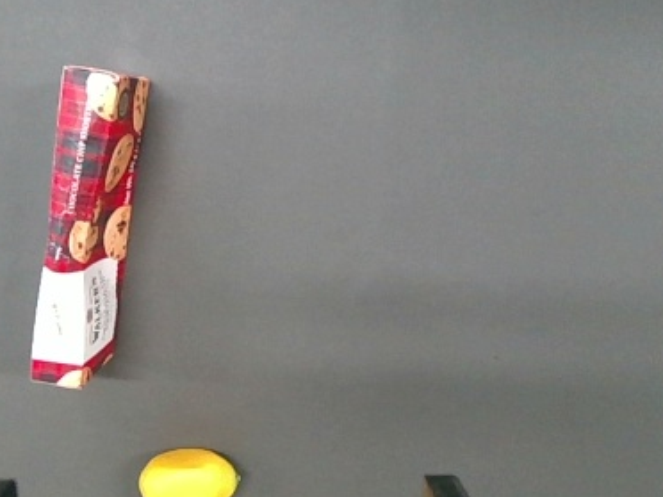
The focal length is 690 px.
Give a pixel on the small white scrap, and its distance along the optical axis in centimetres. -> Not in frame
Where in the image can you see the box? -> (90, 223)
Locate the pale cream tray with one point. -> Not in this picture
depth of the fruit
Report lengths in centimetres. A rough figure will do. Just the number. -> 56
